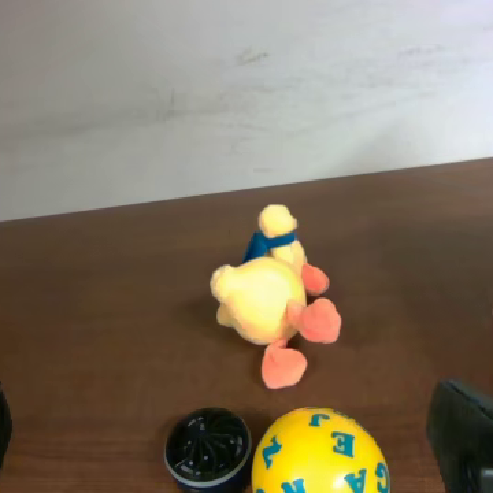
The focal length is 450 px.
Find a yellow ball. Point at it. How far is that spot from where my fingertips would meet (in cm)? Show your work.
Where the fingertips would meet: at (217, 404), depth ≈ 9.5 cm
Yellow ball: at (319, 456), depth ≈ 20.8 cm
Forward = object depth − fingertip depth = 20.8 − 9.5 = 11.3 cm
Right of the fingertips ≈ 4.7 cm
Down from the fingertips ≈ 6.4 cm
Total distance = √(forward² + right² + down²) = √(11.3² + 4.7² + 6.4²) = 13.8 cm
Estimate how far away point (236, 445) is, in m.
0.252
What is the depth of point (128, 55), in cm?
56.5
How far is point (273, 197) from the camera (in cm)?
59.4
